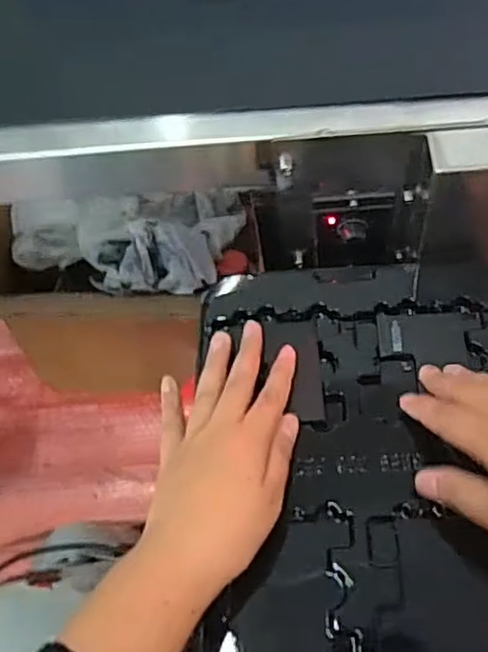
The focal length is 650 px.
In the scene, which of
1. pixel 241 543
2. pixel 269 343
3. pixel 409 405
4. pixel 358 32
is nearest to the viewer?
pixel 241 543

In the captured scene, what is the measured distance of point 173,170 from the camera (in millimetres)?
1008

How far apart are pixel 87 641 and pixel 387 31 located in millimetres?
793

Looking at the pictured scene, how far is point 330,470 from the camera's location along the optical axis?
1.376ft

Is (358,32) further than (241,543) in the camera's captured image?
Yes

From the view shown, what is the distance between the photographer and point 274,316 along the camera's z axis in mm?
478

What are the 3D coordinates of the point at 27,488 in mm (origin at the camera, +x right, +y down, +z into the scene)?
(-368, 275, 1200)

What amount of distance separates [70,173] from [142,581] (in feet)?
2.298

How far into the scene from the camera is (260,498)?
1.254 ft

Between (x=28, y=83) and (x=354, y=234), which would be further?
(x=28, y=83)

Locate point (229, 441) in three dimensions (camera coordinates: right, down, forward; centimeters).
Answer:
(-0.7, 6.7, 40.0)

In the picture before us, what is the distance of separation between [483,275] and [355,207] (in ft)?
0.360

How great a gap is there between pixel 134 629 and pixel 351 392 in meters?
0.195

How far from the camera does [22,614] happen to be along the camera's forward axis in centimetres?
50.1

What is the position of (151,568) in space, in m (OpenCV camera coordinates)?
(-0.044, 0.120, 0.346)

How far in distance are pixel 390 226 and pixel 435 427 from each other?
0.598 ft

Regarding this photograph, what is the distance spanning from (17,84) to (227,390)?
628 mm

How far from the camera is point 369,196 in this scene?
0.459 meters

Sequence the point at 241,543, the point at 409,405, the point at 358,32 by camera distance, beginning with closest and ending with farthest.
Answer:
the point at 241,543 < the point at 409,405 < the point at 358,32

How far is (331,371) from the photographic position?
452 mm

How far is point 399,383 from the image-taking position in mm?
445

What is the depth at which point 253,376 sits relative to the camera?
44.4cm
